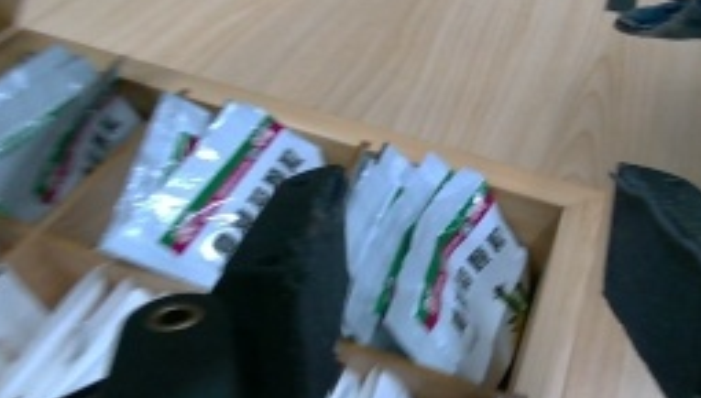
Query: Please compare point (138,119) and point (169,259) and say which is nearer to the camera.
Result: point (169,259)
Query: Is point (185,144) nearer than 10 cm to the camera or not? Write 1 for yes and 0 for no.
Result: 0
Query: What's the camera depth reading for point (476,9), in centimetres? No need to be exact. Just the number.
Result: 40
